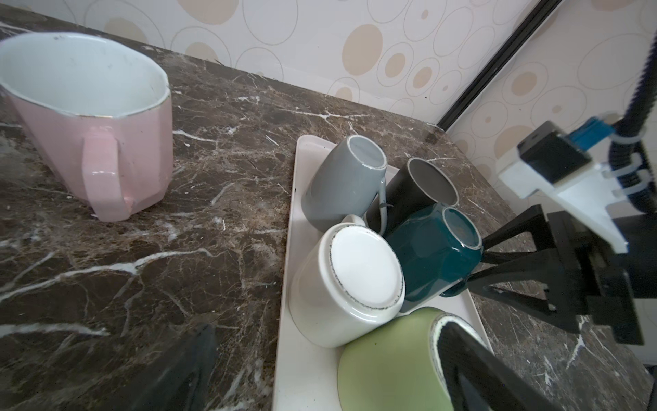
[request] How much further along its pointing direction must the tool tip go to reach the level of the green mug near (387, 366)?
a. 6.3 centimeters
b. 12.2 centimeters
c. 3.3 centimeters
d. 1.7 centimeters
[reply] c
[request] From the fingertips, how far forward (along the gripper axis) is the pink mug near (92, 117)?
a. 7.9 centimeters
b. 3.7 centimeters
c. 17.0 centimeters
[reply] a
[request] Give the two-axis move, ignoring depth, that centers the gripper on the pink mug near (92, 117).
a. right: 13.2 centimeters, down: 7.1 centimeters
b. right: 13.2 centimeters, up: 7.1 centimeters
c. left: 13.2 centimeters, up: 7.1 centimeters
d. left: 13.2 centimeters, down: 7.1 centimeters
[reply] c
[request] Which way should I jog the tool to line it up with the green mug near (387, 366), left or right?
a. left
b. right
[reply] b
